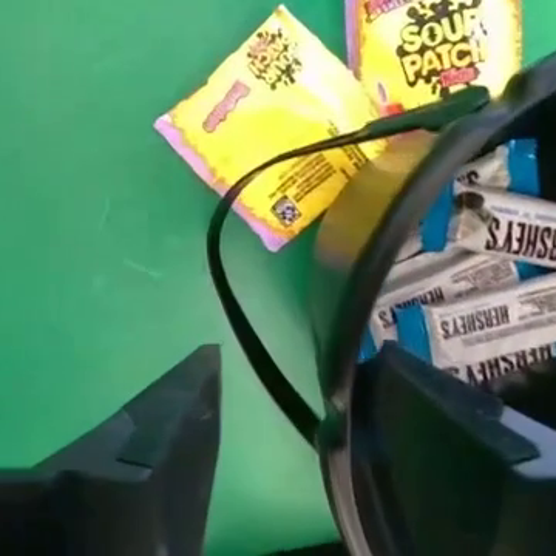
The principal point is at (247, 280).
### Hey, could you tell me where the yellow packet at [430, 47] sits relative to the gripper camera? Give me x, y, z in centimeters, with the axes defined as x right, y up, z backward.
(7.5, 9.8, -21.2)

